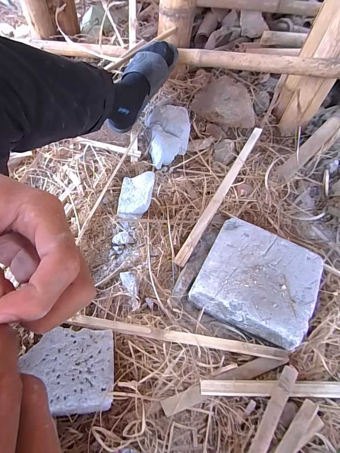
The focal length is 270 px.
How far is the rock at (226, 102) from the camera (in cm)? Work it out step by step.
Edge pixels: (189, 107), (253, 107)
Real size ~ 19.2 cm
Size in the image = 253 - 189 = 64 px
Distance from the camera = focal length * real size / size in the image = 270 * 19.2 / 64 = 81.0 cm
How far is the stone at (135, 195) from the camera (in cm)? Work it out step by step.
Edge pixels: (143, 172), (134, 218)
Real size ~ 11.3 cm
Size in the image = sqrt((143 - 134)**2 + (218 - 172)**2) = 47 px
Distance from the camera = focal length * real size / size in the image = 270 * 11.3 / 47 = 64.9 cm
